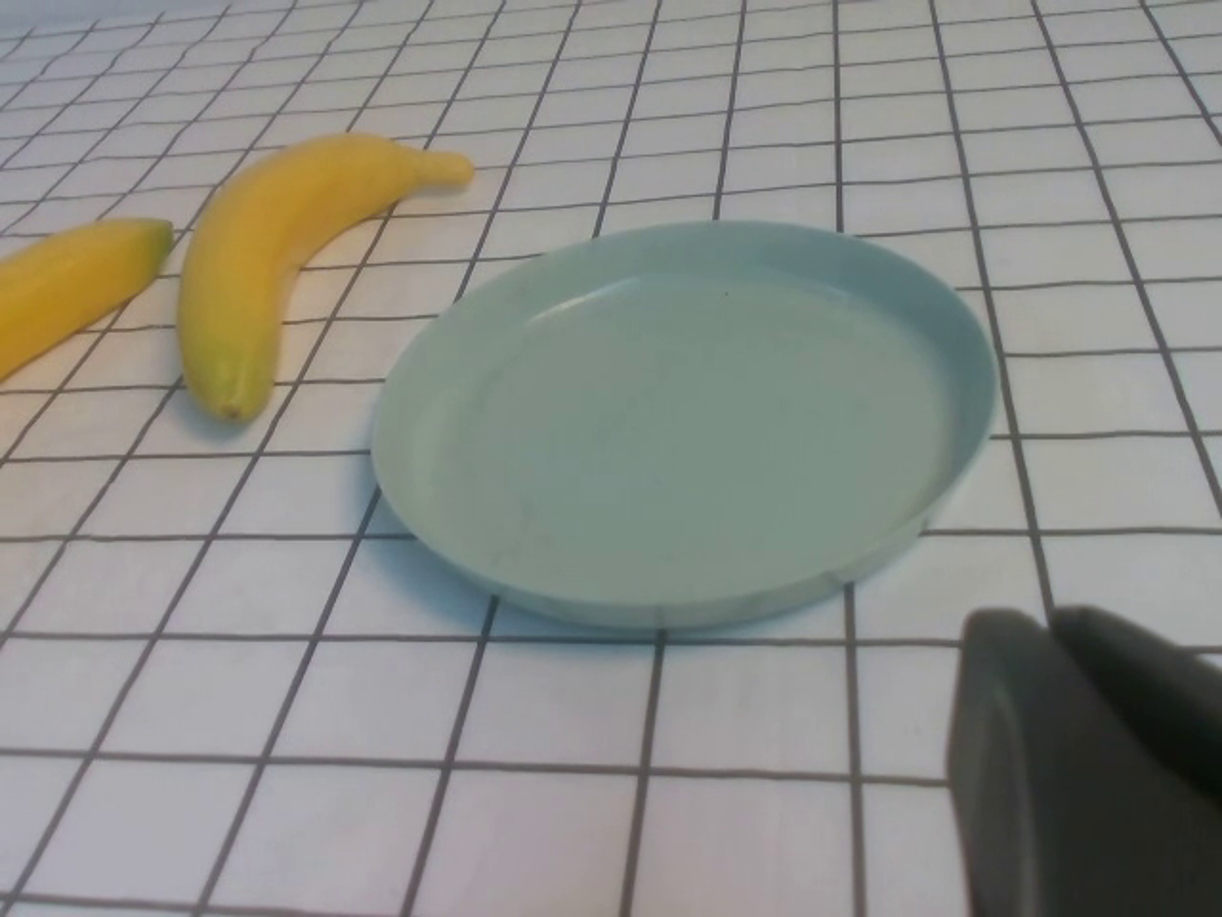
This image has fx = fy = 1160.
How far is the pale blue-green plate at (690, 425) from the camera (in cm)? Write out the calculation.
Physical size ≈ 18.7 cm
Edge pixels: (376, 464), (997, 386)
Size in the image = sqrt((997 - 376)^2 + (464 - 386)^2) = 626 px
Depth = focal length * physical size / size in the image = 1160 * 18.7 / 626 = 34.7 cm
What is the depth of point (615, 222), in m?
0.481
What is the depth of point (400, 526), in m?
0.355
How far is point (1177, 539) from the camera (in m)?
0.308
